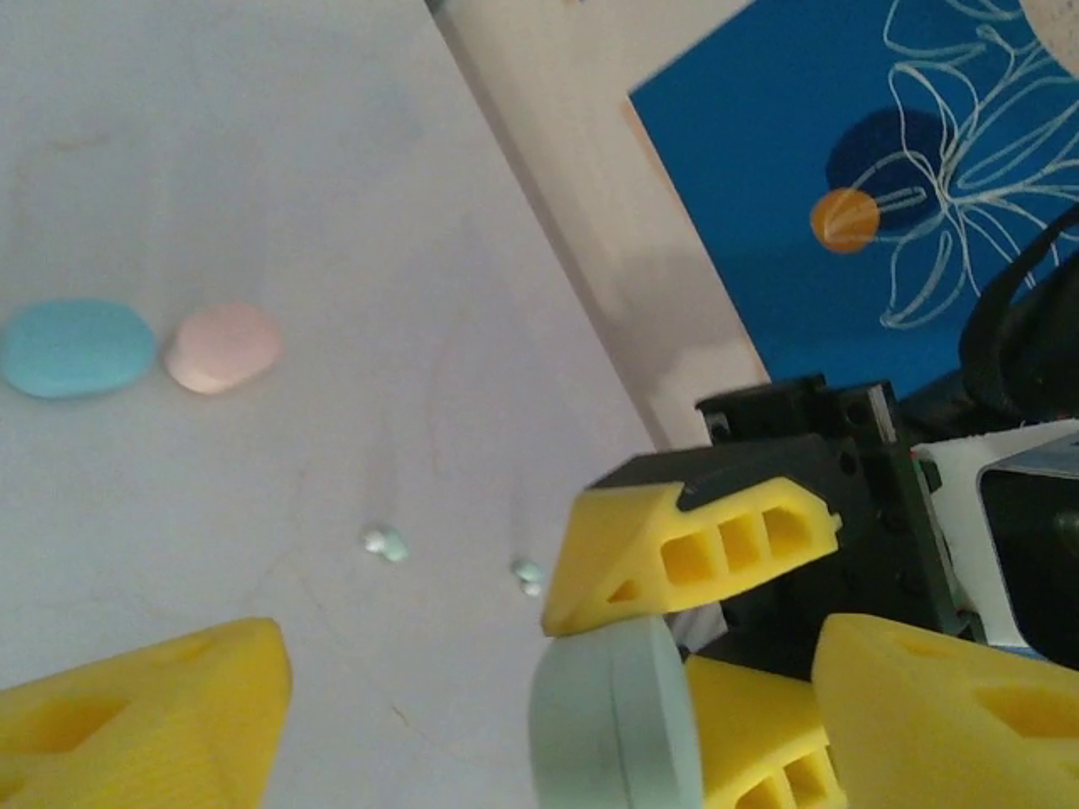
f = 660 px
> Not the length, the width: how wide is the pink case near x=225, y=346? Measure in centimetres. Leave out the unit.
4.2
> Next: overall length of the pink case near x=225, y=346. Measure in centimetres. Leave out the unit.
6.0
> Depth-wise, the pink case near x=225, y=346 or the pale blue case near x=76, y=346: which comes first?
pale blue case
